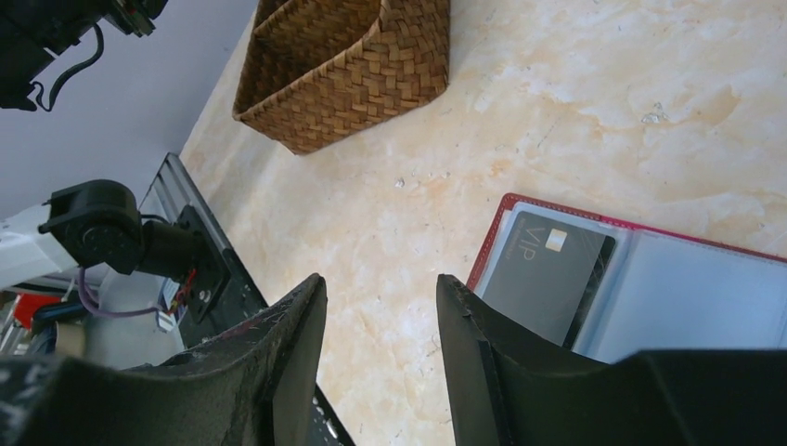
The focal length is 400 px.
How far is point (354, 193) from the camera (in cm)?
34.9
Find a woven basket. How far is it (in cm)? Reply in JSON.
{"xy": [345, 65], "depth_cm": 28.7}
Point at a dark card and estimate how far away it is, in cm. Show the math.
Location: (548, 273)
Edge pixels: (500, 254), (594, 294)
Size in pixels = sqrt((594 - 500)^2 + (294 - 254)^2) = 102 px
True size: about 5.3 cm
Distance = focal length * true size / size in pixels = 400 * 5.3 / 102 = 20.8 cm
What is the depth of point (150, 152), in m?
0.709
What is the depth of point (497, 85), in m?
0.281
